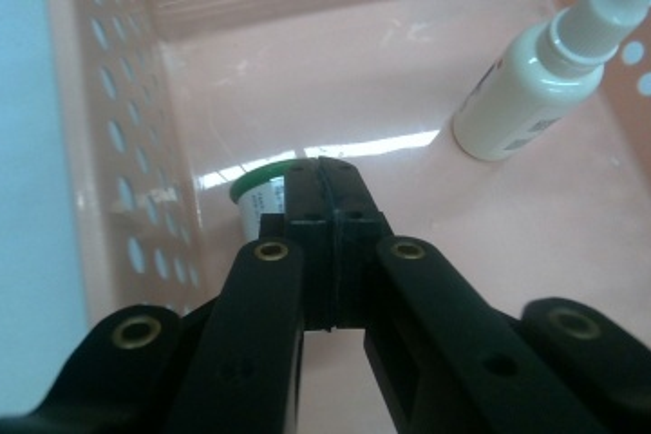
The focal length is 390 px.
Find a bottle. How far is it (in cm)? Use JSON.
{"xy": [521, 87], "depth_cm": 12.9}
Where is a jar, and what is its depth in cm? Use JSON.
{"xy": [259, 199], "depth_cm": 12.3}
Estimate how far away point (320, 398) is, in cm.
14.8
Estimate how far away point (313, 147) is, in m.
0.172
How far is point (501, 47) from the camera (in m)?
0.187
